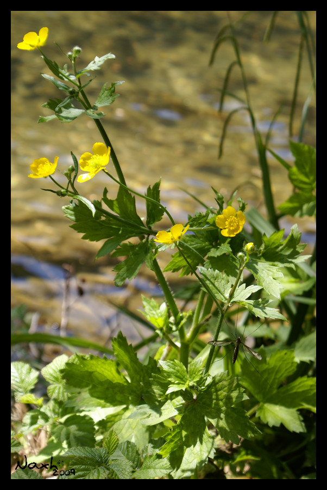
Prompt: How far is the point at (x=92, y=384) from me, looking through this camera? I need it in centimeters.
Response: around 53 cm

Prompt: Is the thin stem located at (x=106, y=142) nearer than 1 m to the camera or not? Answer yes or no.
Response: yes

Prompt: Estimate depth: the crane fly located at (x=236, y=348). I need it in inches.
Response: around 18 in

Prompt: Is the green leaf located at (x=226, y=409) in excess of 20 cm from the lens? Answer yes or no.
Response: yes

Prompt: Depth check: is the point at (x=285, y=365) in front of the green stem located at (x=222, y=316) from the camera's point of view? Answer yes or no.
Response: no

